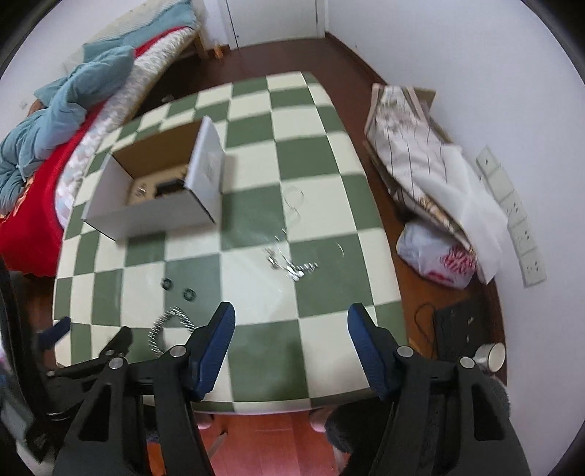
The estimated depth of point 188,188 from the camera is 19.1 centimetres.
From the viewpoint of this photo, point 415,278 is 64.7 centimetres away.
Point 333,400 sits 17.9 centimetres from the camera.
